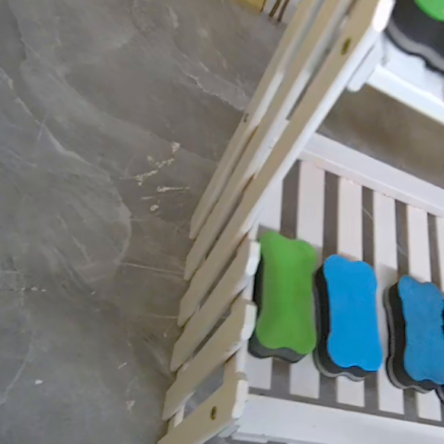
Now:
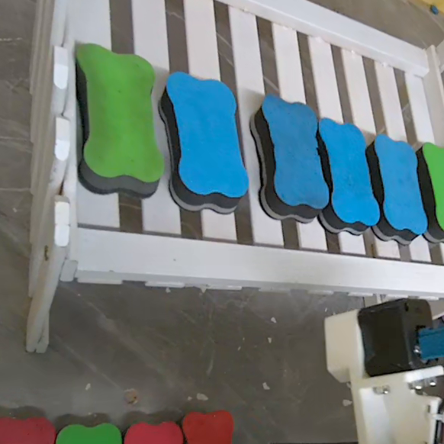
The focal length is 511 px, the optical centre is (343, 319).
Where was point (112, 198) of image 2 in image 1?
[267, 362]
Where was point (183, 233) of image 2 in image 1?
[321, 398]
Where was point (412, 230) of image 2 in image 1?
out of view
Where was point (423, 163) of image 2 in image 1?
out of view
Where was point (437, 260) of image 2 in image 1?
out of view
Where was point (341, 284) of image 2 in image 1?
out of view
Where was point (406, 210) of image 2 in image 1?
out of view
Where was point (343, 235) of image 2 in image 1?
out of view
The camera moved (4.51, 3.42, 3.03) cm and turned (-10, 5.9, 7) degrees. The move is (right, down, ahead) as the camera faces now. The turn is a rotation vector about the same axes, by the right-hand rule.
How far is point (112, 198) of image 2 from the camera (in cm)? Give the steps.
Same point in image 1: (267, 362)
Lens distortion: small, but non-square pixels can throw off triangulation
Estimated depth ~ 25.9 cm
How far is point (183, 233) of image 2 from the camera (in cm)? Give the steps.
Same point in image 1: (321, 398)
Lens distortion: small, but non-square pixels can throw off triangulation
Estimated depth ~ 28.1 cm
